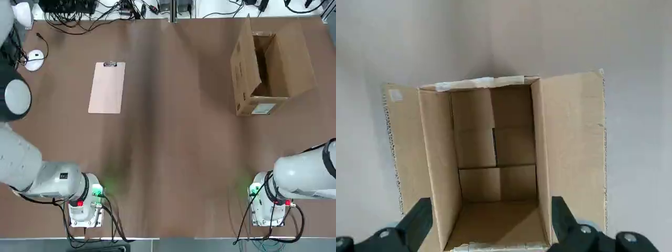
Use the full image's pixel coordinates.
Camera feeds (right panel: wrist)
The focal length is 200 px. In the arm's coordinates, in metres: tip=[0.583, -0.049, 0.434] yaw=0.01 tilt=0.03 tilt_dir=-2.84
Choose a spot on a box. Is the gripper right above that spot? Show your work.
Box: at (436, 158)
Spot straight below the gripper: (507, 127)
Error right in the image ≈ -0.147 m
Error up in the image ≈ -0.046 m
Image right, in the arm's axes = (cos(yaw), sin(yaw)) = (cos(0.01), sin(0.01)) = (1.000, 0.010)
Image up, in the arm's axes = (-sin(yaw), cos(yaw)) = (-0.010, 1.000)
Move = error right * image right + error up * image up = -0.147 * (1.000, 0.010) + (-0.046) * (-0.010, 1.000) = (-0.147, -0.047) m
Target = tip + move = (0.583, -0.049) + (-0.147, -0.047) = (0.436, -0.096) m
Length of the move = sqrt((-0.147)^2 + (-0.047)^2) = 0.154 m
Lined up (within 0.02 m)? 0.154 >= 0.02, so no
